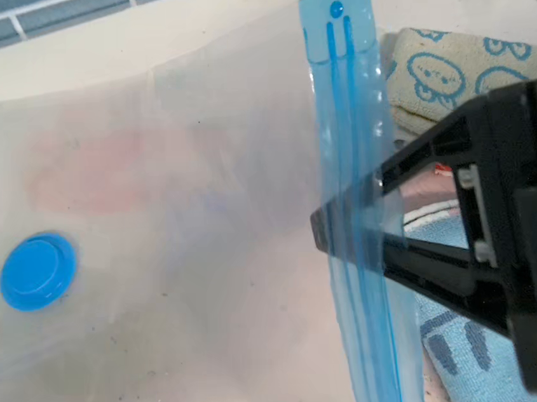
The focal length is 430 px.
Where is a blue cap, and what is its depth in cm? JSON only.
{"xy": [40, 263], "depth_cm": 28.3}
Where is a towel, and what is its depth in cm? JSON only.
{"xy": [443, 67], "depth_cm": 34.7}
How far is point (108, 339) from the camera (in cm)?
27.9
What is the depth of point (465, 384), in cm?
23.4
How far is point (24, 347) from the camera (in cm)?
27.8
